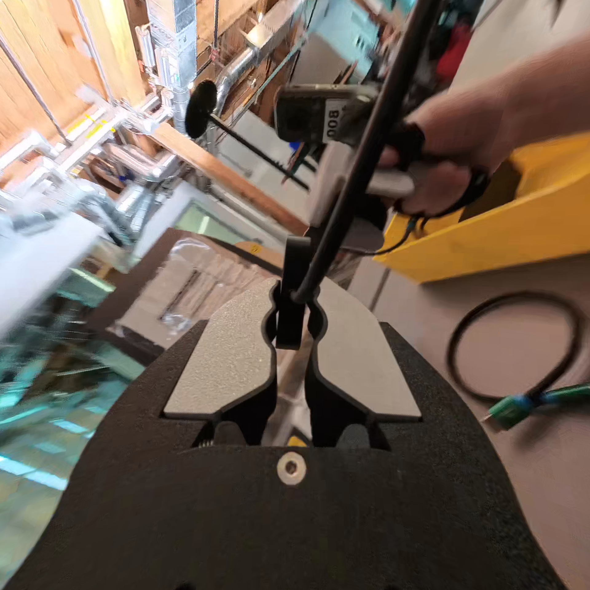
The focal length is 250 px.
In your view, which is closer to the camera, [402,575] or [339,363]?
[402,575]

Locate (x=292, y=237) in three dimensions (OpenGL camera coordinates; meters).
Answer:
(-0.001, 0.029, -0.124)

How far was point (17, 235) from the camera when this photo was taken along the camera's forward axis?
212.9cm

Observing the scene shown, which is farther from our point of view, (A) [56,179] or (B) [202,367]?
(A) [56,179]

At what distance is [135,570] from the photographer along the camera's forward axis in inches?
1.48

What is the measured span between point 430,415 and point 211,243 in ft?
1.702

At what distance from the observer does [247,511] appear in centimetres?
4.4

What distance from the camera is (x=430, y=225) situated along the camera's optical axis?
50.7 centimetres

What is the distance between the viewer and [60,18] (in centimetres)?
206.3

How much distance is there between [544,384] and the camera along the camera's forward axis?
0.705 feet

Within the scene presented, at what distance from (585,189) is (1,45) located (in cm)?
285.6

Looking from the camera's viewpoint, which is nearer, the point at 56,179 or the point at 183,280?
the point at 183,280

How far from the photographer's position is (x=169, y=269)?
49.3 cm

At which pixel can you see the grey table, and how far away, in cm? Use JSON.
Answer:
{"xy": [478, 319], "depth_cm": 32.2}

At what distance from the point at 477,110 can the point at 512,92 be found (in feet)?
0.075

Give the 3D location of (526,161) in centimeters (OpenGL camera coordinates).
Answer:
(34.9, 20.1, -37.3)

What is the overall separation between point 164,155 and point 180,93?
0.689 meters

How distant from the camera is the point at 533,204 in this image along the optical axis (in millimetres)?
234
